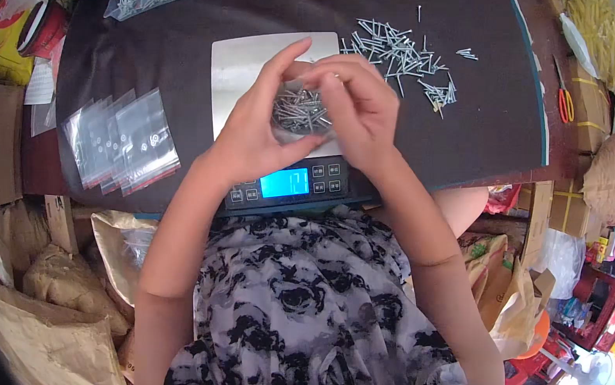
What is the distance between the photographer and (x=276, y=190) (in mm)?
302

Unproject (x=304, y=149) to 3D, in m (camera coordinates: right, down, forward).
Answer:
(-0.003, -0.040, 0.222)

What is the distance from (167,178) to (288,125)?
19.0cm

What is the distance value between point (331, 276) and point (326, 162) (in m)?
0.152

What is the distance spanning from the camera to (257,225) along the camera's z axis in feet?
1.270

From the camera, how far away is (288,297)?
10.38 inches

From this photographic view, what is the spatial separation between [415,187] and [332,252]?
15.3cm

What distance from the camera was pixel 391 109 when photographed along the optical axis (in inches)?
6.77

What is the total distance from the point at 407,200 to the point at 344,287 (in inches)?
5.26

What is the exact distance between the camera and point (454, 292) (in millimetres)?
241

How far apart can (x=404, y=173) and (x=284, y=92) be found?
15.2 cm

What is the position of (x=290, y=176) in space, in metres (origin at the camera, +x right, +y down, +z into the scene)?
(-0.021, -0.020, 0.298)

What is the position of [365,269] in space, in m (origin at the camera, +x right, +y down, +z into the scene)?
(0.074, 0.102, 0.296)

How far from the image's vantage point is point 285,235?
0.380 m

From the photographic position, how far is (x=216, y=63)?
0.799 feet

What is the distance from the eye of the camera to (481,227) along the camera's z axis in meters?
0.605

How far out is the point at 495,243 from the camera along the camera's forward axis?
53.5 centimetres
